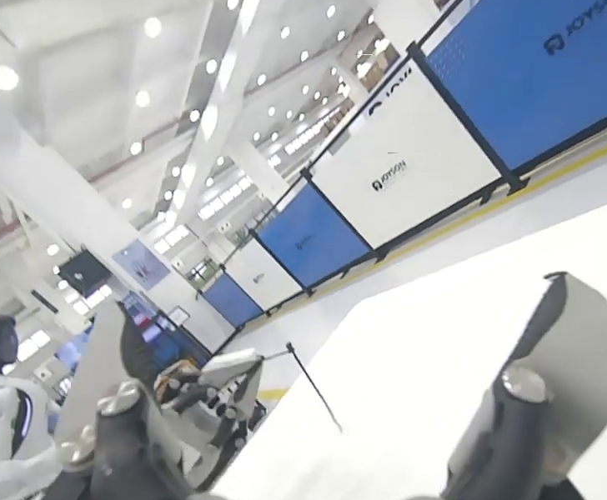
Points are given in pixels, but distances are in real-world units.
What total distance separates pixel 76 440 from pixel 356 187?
2871mm

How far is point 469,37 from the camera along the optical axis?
1707 mm

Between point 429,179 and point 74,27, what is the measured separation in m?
3.399

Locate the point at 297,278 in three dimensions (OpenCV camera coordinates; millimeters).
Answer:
(-30, 328, 4034)

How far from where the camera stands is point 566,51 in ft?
4.809

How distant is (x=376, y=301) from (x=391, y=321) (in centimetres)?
12.7

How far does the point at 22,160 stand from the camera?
4.161m

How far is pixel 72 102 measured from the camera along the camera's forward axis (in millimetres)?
4500

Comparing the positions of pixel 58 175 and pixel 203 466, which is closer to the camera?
pixel 203 466

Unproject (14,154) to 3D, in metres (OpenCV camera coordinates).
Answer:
(-2.799, -0.913, 4.150)

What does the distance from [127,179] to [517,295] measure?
5.900 meters

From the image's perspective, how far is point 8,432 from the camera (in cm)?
126.2

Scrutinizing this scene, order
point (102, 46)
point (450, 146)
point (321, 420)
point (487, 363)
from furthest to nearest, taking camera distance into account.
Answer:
point (102, 46) → point (450, 146) → point (321, 420) → point (487, 363)

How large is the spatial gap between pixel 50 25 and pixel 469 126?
366.0 cm

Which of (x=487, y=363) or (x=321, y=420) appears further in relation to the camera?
(x=321, y=420)

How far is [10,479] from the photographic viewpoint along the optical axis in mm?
1176

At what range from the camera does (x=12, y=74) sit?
3.795 metres

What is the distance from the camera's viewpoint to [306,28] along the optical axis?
5680 millimetres

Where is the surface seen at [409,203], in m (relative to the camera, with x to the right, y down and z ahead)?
(0.786, -0.324, 2.643)

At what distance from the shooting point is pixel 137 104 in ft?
16.792

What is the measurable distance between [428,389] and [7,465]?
138.6cm

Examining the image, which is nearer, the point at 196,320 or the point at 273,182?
the point at 196,320

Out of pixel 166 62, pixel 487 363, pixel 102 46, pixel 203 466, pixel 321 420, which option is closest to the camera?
pixel 203 466
